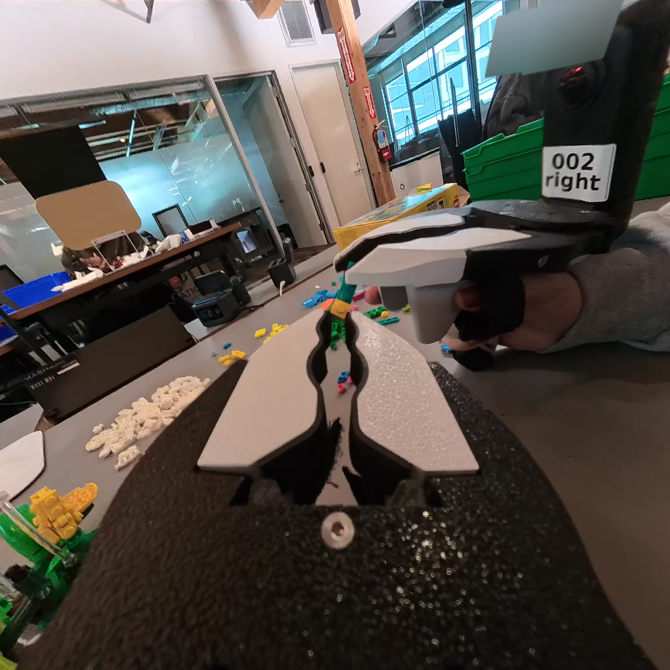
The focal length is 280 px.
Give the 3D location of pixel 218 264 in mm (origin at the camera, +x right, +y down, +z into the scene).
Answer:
(-1600, -964, 3852)

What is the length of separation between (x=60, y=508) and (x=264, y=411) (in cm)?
19.6

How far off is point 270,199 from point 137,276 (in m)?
3.94

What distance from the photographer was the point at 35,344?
1.22 meters

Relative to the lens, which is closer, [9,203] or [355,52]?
[9,203]

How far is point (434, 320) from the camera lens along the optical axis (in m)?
0.16

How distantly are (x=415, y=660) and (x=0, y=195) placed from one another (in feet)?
13.80

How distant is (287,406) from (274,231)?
436.8cm

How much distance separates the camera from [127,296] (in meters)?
1.47

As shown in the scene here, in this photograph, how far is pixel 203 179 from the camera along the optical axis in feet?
11.66

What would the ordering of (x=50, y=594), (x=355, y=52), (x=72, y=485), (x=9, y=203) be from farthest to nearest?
(x=355, y=52) > (x=9, y=203) > (x=72, y=485) > (x=50, y=594)

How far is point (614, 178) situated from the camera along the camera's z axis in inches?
5.84

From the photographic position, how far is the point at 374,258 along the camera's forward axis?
5.36 inches

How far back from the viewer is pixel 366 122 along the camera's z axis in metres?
3.24

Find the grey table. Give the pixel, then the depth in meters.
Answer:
[543, 417], 0.171 meters

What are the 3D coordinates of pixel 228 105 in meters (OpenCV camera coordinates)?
(-1.429, -3.080, 3.767)

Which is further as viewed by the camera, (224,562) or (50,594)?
(50,594)

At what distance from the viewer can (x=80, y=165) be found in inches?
47.69
